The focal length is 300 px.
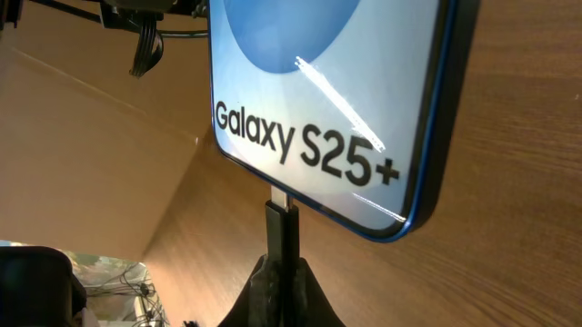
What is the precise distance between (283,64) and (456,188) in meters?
0.360

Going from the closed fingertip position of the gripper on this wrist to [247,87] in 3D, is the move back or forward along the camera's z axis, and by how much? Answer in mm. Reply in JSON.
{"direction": "back", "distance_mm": 18}

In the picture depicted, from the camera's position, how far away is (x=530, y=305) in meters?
0.273

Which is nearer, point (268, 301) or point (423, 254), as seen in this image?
point (268, 301)

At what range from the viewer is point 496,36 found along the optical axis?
393 mm

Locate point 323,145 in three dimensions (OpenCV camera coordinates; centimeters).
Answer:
(0.7, -0.4, 6.2)

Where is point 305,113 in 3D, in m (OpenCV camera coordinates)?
(0.004, -0.011, 0.065)

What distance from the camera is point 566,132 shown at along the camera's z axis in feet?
1.001

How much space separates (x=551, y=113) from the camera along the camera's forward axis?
1.049 ft

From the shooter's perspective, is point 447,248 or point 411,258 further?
point 411,258

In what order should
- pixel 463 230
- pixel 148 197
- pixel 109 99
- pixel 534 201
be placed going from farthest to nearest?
pixel 148 197 > pixel 109 99 > pixel 463 230 > pixel 534 201

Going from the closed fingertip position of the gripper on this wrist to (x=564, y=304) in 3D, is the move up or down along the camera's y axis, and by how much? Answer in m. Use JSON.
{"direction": "down", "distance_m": 0.091}

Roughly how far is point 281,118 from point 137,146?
78.1cm

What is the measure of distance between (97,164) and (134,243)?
258mm

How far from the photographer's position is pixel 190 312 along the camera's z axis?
61.2 cm

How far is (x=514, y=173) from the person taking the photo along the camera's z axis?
12.66 inches

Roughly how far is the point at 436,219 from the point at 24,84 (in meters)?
0.789

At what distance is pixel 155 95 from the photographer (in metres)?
0.730

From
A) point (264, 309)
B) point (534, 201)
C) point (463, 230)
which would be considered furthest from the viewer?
point (463, 230)

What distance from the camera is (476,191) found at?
340mm

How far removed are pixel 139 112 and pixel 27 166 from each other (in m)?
0.261

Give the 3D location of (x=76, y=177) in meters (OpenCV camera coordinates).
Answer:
(-0.508, 0.036, 0.703)

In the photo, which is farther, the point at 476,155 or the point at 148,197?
the point at 148,197

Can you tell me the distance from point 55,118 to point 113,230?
12.65 inches

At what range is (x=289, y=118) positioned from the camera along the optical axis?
0.223 feet

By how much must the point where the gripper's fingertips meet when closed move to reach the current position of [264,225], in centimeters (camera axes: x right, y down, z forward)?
(-4.5, 8.5, 46.4)

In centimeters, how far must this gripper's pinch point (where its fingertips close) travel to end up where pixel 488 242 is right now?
31.1
